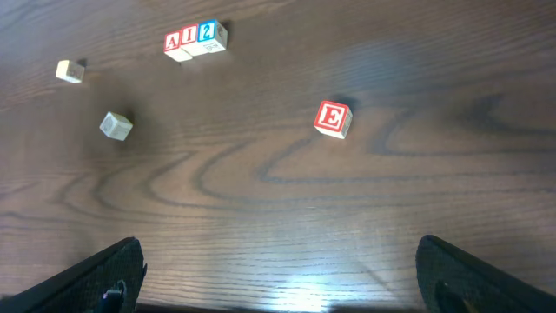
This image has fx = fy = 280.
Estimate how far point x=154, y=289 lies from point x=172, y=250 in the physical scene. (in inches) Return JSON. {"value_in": 2.4}
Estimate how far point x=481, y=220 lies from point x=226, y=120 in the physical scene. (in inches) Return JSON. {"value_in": 12.0}
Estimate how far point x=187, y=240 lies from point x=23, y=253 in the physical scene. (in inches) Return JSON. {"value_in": 14.9}
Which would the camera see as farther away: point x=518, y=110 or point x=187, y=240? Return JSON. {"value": "point x=187, y=240"}
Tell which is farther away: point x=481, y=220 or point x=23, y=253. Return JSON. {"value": "point x=23, y=253"}
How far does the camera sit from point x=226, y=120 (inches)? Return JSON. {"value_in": 15.1}
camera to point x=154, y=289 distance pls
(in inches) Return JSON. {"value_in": 15.2}
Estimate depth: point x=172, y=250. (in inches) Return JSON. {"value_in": 15.1}
